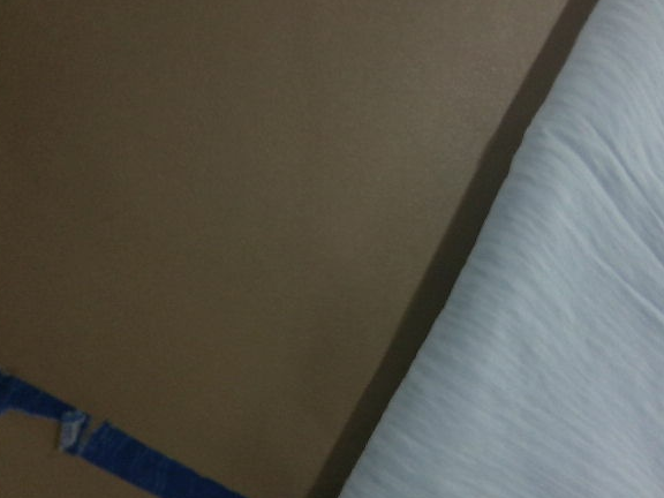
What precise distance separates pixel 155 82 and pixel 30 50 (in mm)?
29

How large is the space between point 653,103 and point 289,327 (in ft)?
0.530

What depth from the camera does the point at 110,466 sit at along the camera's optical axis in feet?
0.462

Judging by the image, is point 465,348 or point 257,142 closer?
point 257,142

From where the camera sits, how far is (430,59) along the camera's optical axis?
0.172 m

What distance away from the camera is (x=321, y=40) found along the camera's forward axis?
0.158 m

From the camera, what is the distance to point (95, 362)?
0.454ft

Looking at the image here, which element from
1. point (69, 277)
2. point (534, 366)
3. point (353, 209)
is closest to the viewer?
point (69, 277)

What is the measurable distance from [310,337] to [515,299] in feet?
0.237

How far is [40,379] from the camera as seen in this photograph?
0.439 feet

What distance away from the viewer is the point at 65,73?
0.133 m

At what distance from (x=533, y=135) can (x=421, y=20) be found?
0.055m

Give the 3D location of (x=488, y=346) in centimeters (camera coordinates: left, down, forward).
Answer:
(-5.2, 3.2, 17.8)

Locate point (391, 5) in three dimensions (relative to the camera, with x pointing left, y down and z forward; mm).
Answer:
(-18, -75, 166)

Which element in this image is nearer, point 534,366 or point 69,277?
point 69,277

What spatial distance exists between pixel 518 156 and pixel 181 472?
0.472 ft

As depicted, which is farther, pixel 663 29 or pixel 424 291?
pixel 663 29

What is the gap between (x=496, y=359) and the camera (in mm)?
180

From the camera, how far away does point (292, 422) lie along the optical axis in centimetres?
15.9

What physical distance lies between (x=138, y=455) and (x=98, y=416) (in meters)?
0.015

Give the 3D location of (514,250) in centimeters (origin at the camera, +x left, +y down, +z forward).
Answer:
(-6.1, 0.1, 18.0)

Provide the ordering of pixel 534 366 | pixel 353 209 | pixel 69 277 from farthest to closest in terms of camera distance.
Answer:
pixel 534 366
pixel 353 209
pixel 69 277

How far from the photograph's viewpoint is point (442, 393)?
0.174 metres
